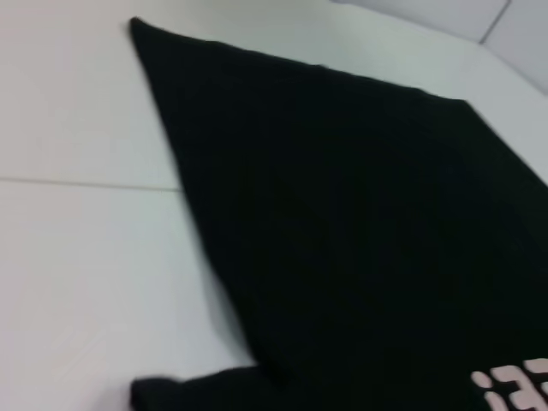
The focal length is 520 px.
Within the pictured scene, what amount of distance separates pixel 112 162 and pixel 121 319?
14.0 centimetres

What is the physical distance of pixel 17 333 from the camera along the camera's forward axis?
0.262 m

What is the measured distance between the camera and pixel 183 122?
0.459 m

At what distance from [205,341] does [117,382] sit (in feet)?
0.183

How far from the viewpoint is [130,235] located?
34.1 cm

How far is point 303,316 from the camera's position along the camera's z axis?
34.0cm

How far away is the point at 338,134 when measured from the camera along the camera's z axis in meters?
0.563

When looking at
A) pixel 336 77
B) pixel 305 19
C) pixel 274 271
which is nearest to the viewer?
pixel 274 271

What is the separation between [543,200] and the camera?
2.119 ft

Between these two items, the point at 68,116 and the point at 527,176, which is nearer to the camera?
the point at 68,116

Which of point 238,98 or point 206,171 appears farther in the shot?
point 238,98

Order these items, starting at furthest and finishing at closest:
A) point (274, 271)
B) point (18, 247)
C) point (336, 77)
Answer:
point (336, 77)
point (274, 271)
point (18, 247)

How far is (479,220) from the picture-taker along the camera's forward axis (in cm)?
54.3

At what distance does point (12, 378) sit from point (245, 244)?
17.2 cm

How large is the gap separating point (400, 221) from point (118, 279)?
0.271m

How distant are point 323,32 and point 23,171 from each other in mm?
591

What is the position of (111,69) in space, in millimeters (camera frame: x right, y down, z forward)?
(-145, -129, 486)

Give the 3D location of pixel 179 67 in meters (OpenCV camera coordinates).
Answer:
(-0.091, -0.145, 0.535)

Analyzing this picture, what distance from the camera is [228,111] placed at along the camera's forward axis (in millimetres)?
502

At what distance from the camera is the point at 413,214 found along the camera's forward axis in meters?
0.499

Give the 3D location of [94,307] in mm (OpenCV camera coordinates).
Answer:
(-96, 55, 290)

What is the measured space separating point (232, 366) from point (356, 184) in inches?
9.94

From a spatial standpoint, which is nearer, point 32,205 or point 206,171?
point 32,205
